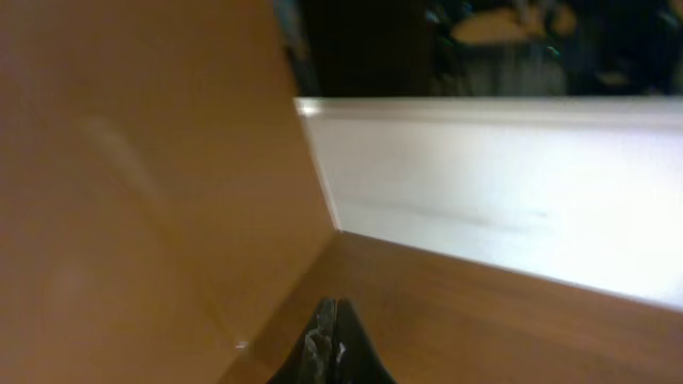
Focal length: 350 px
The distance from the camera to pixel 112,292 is 523 mm.
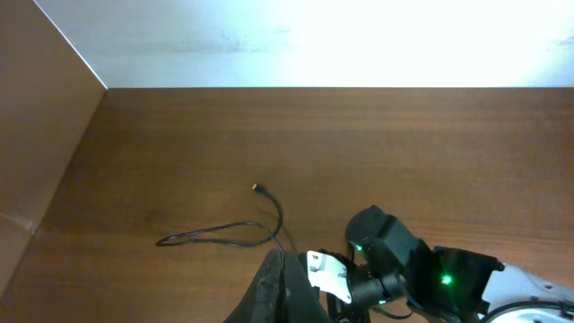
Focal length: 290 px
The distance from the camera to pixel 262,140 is 714 mm.
